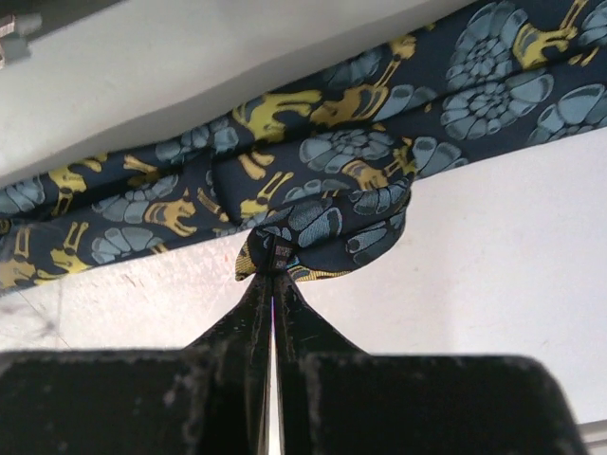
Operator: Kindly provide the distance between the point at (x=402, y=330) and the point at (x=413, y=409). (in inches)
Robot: 9.8 in
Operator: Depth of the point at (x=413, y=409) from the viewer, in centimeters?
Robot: 3.1 cm
